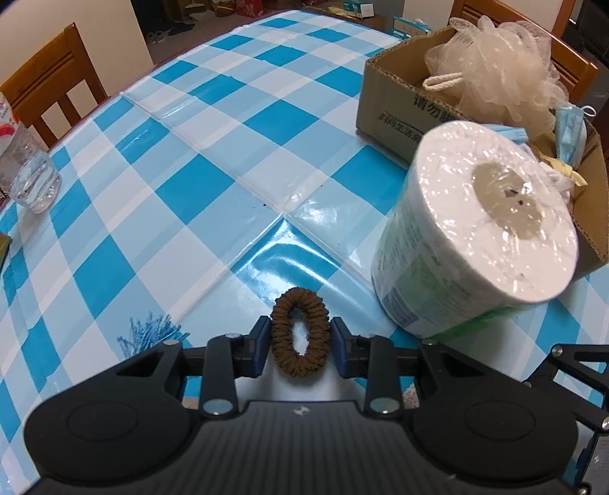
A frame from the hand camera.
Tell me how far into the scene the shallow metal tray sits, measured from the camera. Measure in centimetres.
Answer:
Not in view
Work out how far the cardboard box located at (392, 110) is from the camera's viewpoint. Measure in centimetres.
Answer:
19.9 cm
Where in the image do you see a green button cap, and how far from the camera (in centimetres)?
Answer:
Not in view
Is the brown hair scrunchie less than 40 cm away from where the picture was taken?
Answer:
Yes
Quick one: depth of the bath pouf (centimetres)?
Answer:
16.9 cm
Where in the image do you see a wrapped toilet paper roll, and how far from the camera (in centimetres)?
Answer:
(480, 232), 9.5 cm
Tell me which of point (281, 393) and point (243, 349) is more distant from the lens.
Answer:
Point (281, 393)
